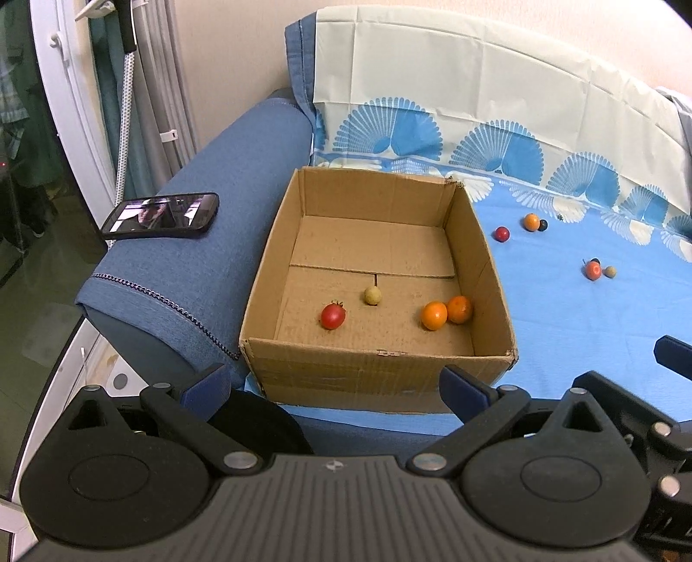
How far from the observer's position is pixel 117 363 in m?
0.850

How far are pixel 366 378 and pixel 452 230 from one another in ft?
1.086

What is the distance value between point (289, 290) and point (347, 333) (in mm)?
112

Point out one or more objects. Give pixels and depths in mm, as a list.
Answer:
- red fruit (332, 316): 416 mm
- phone (161, 215): 357 mm
- small yellowish fruit (373, 295): 450 mm
- blue patterned cloth (584, 337): 438 mm
- open cardboard box (380, 372): 312 mm
- blue sofa (185, 242): 350 mm

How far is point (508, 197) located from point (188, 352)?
2.484ft

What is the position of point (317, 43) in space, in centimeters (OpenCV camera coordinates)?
(-4.8, -59.3, 60.9)

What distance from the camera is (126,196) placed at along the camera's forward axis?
2.555 ft

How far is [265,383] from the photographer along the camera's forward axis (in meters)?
0.353

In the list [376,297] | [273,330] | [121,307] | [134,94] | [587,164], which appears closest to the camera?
[121,307]

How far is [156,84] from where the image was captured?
0.609m

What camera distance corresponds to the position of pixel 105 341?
0.926 meters

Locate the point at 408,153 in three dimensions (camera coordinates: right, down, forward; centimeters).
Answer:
(18.1, -34.5, 75.3)

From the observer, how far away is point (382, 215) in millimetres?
574

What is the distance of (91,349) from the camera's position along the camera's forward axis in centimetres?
88.4

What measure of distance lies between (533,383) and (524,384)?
1.5cm

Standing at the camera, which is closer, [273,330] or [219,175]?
[273,330]

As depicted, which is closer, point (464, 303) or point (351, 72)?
point (464, 303)

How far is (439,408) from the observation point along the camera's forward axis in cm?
36.8
